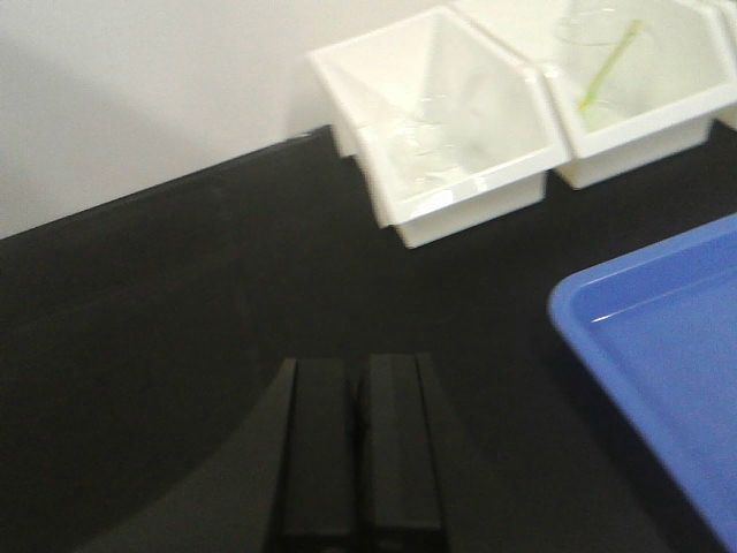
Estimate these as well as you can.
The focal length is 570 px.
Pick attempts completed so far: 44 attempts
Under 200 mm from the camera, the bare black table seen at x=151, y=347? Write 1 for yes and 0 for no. 0
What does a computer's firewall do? It monitors network traffic and blocks connections that aren't allowed.
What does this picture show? It shows a gripper's view of a dark tabletop with white bins at the back and a blue tray at the side.
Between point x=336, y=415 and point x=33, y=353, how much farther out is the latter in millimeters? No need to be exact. About 430 mm.
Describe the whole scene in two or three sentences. A black surface stretches across the view, with white open-fronted bins lined up along its far side near a pale wall. Part of a blue tray comes in from the right, and dark gripper fingers reach in from the bottom. The bins hold a few clear items, and one has a thin yellow-green stick in it.
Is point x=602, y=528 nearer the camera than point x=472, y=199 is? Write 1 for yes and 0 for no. 1
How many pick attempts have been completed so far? 44 attempts
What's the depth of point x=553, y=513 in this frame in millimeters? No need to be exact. About 328 mm.
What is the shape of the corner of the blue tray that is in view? The corner is rounded.
